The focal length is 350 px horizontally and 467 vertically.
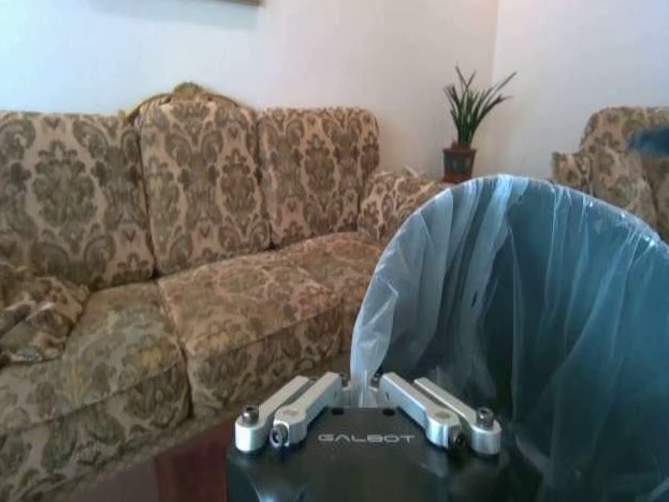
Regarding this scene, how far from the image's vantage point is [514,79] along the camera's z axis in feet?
9.671

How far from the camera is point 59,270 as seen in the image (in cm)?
128.6

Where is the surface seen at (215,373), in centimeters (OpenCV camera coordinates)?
(-36.6, 28.1, 106.4)

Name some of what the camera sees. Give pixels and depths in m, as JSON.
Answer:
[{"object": "liner", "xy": [526, 303], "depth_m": 0.273}]

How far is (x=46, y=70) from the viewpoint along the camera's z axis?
1453mm

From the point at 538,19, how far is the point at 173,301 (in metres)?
3.047

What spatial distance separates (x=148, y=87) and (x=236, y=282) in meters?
0.893

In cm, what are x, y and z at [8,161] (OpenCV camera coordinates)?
(-113.3, -23.3, 121.1)

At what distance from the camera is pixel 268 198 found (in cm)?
175.7

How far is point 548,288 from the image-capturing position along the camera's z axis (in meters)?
0.266

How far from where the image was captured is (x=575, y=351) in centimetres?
26.3

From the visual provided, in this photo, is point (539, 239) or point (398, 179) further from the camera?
point (398, 179)

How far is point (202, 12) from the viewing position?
5.691 ft

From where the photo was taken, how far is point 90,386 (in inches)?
35.93

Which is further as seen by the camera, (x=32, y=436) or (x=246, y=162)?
(x=246, y=162)

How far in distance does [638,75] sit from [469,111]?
1.050 meters

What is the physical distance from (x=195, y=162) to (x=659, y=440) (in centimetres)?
162.0

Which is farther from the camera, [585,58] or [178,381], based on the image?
[585,58]
